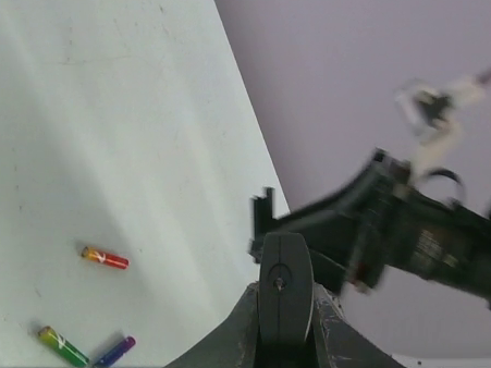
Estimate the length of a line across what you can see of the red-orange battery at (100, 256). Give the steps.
Actual size ≈ 4.2 cm
Edge pixels: (82, 251), (128, 265)
Size in the image = sqrt((128 - 82)^2 + (265 - 251)^2) = 48 px
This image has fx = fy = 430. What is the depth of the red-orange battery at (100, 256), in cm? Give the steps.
Distance = focal length * actual size / size in the image = 430 * 4.2 / 48 = 37.6 cm
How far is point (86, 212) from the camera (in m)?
0.364
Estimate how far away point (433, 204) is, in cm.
30.2
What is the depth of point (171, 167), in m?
0.486
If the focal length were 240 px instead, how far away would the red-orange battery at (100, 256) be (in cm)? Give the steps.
Distance = focal length * actual size / size in the image = 240 * 4.2 / 48 = 21.0 cm
